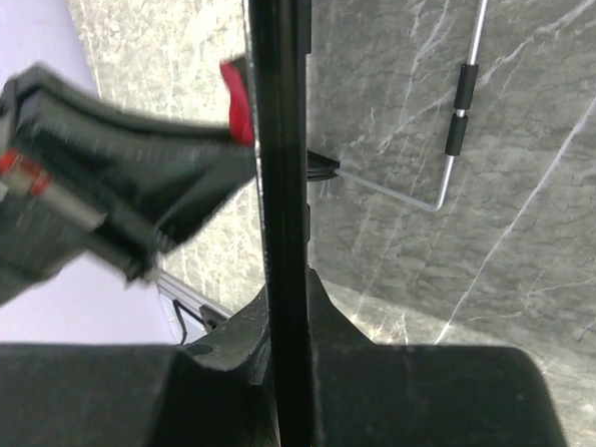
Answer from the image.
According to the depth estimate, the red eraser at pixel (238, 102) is 21 cm from the camera.
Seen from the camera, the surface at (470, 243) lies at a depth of 29 cm.
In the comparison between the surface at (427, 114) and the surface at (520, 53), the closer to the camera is the surface at (520, 53).
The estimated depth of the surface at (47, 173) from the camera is 16 cm.
